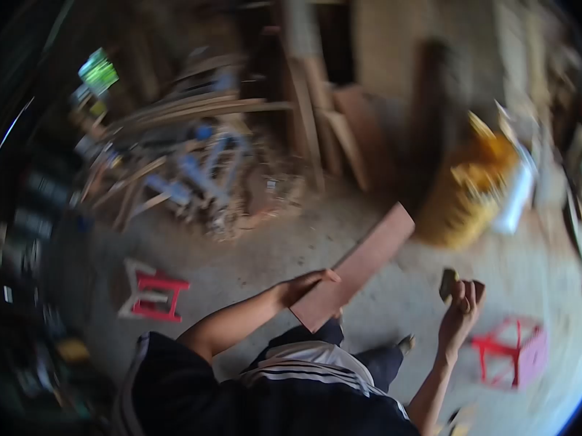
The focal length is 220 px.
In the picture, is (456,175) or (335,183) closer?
(456,175)

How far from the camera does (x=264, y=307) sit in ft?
1.346

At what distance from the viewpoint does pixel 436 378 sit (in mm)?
252

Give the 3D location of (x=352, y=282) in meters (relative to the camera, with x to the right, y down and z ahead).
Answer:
(0.125, 0.131, 0.431)

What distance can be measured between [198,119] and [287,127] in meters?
0.621

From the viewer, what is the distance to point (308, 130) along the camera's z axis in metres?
1.323

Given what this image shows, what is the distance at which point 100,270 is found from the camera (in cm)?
182.0

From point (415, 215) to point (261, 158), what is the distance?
1155 mm

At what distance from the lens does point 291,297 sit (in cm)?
43.4

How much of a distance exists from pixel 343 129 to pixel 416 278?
1.007m

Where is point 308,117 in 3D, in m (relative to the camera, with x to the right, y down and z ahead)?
(0.111, -0.616, 1.276)

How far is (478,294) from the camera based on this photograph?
0.270 meters

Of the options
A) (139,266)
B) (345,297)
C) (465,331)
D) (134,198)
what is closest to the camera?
(465,331)

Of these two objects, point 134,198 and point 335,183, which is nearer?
point 134,198

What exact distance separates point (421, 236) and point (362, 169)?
546mm

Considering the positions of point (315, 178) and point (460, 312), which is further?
point (315, 178)

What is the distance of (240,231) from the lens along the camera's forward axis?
5.184 ft

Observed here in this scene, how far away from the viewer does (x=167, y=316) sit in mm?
1389

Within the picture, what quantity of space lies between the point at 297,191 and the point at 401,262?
82.1cm

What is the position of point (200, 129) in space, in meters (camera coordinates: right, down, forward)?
(-0.611, -0.601, 1.346)

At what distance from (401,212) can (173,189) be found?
1126 millimetres

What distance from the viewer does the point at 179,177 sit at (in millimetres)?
1165

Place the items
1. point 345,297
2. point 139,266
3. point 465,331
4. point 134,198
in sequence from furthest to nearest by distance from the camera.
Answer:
point 139,266 → point 134,198 → point 345,297 → point 465,331
